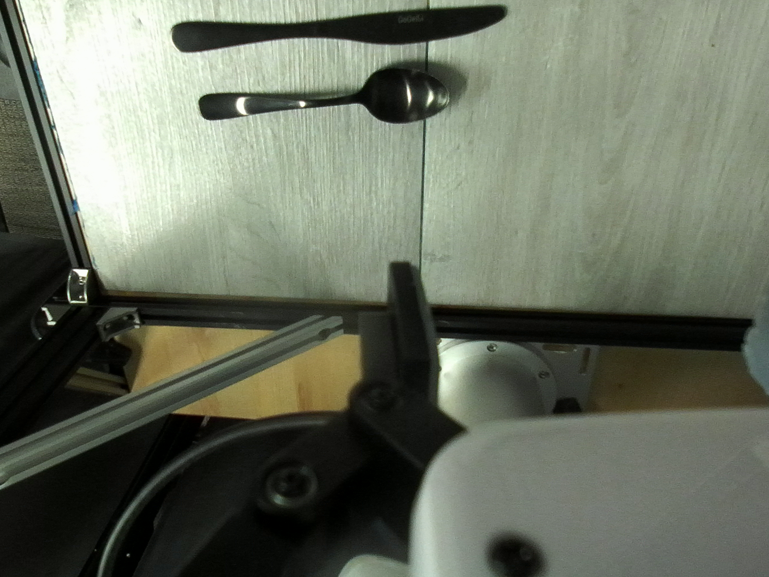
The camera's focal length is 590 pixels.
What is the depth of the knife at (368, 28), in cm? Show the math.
Real size ~ 23.7 cm
Endpoints: (172, 39), (497, 22)
Apparent size = sqrt((497 - 172)**2 + (39 - 22)**2) = 325 px
Depth = focal length * real size / apparent size = 590 * 23.7 / 325 = 43.0 cm
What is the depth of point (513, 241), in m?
0.489
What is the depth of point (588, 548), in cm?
6.7
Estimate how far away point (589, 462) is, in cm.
7.7
